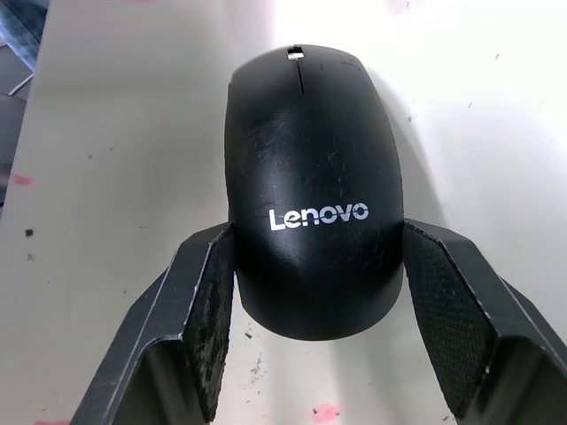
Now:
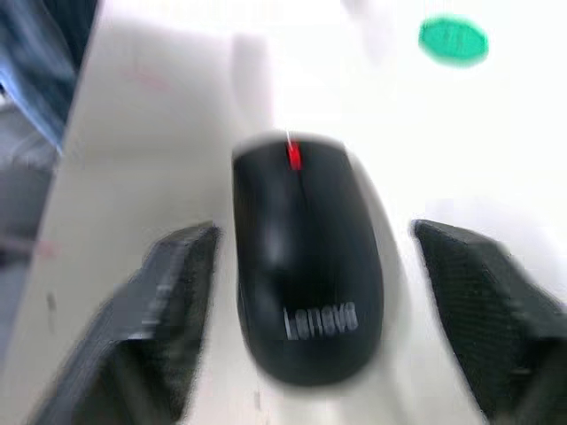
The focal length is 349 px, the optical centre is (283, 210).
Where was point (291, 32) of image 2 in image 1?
out of view
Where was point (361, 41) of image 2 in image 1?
out of view
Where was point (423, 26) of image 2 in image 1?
out of view
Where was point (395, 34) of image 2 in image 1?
out of view
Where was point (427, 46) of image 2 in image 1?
out of view
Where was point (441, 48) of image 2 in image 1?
out of view
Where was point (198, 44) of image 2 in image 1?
out of view
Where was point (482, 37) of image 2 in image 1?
out of view
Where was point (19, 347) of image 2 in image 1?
out of view
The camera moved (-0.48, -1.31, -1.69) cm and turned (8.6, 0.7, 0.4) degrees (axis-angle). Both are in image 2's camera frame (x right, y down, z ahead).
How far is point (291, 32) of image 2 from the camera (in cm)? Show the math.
In image 1: out of view, so can't triangulate
Estimated depth ≈ 23.6 cm
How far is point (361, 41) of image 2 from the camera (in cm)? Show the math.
In image 1: out of view, so can't triangulate
Estimated depth ≈ 23.3 cm
